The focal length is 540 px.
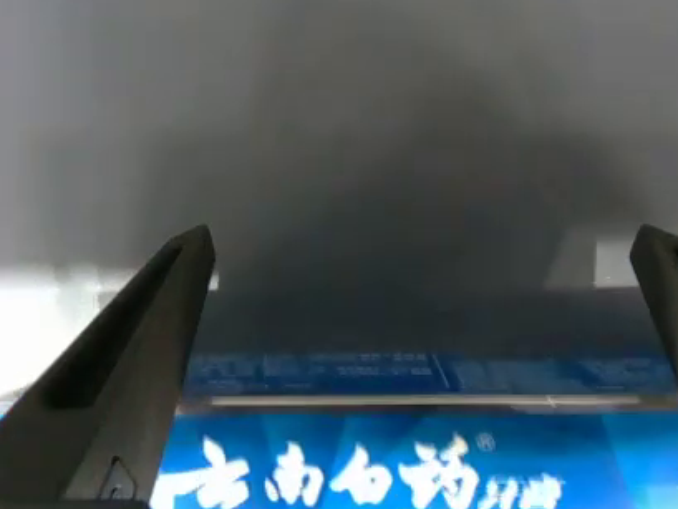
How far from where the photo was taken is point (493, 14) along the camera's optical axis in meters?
0.153

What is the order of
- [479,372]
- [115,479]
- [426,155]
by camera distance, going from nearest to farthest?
1. [115,479]
2. [479,372]
3. [426,155]

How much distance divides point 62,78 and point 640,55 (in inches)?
6.55

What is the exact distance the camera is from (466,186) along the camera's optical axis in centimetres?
15.6

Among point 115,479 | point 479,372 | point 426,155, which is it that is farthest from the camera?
point 426,155

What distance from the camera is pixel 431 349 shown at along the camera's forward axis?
158mm

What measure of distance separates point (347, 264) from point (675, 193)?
9.7 centimetres

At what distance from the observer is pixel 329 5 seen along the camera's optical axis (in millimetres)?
158

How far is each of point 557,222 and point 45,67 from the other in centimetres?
15.5

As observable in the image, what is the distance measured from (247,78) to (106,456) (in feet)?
0.372

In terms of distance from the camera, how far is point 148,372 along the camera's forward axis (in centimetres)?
9.6

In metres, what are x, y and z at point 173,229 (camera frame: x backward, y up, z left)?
(-0.161, 0.007, 0.047)

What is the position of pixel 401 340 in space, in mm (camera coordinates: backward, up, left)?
(-159, -25, -19)

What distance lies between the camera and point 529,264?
0.154m

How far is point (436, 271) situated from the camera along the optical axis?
0.157 meters

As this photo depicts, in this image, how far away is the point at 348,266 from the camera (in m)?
0.159

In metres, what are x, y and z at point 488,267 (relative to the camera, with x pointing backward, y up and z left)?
(-0.155, -0.004, -0.043)

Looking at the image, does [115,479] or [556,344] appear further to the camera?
[556,344]

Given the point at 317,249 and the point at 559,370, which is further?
the point at 317,249

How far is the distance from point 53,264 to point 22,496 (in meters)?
0.109

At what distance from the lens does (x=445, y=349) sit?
6.22 inches

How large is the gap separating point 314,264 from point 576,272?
2.96 inches

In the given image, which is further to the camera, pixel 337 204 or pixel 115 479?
pixel 337 204
